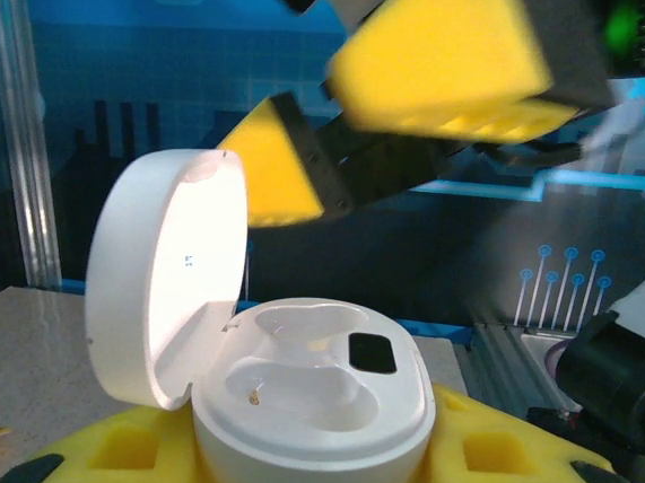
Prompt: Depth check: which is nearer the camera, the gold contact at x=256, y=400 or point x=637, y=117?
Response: gold contact at x=256, y=400

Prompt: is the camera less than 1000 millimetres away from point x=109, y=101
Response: yes

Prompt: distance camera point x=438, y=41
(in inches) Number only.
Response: 3.3

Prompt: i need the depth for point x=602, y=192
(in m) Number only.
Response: 0.617

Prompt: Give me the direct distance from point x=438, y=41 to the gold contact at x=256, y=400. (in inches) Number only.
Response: 2.9

